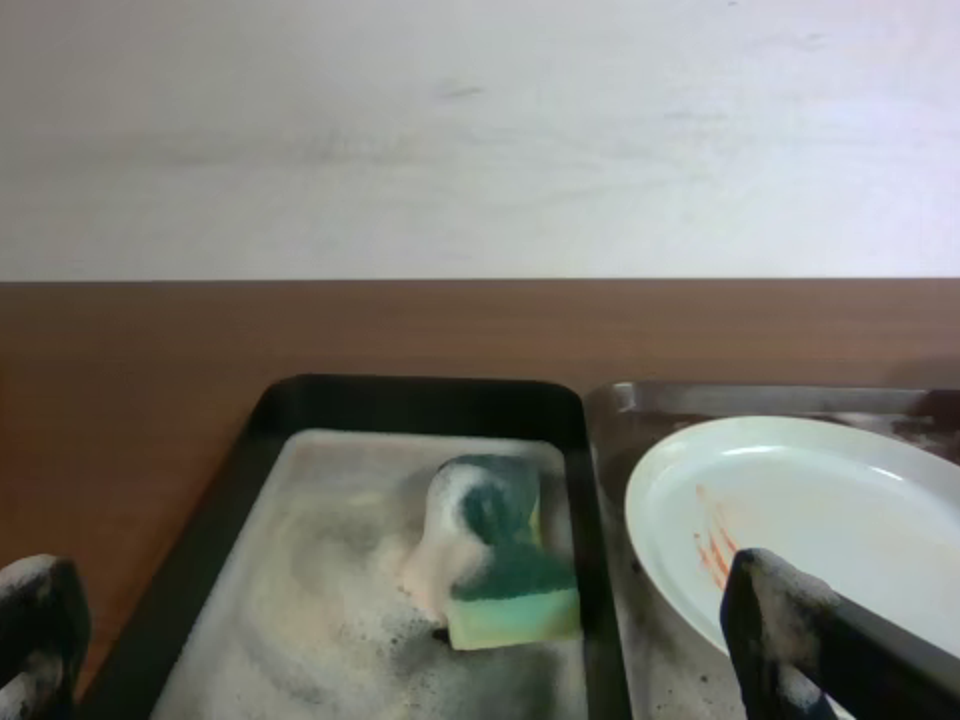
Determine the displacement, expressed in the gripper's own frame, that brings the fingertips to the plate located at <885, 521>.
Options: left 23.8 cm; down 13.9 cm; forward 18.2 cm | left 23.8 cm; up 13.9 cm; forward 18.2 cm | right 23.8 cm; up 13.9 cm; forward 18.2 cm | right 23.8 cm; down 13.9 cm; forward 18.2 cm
right 23.8 cm; down 13.9 cm; forward 18.2 cm
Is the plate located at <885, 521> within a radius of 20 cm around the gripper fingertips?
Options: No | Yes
No
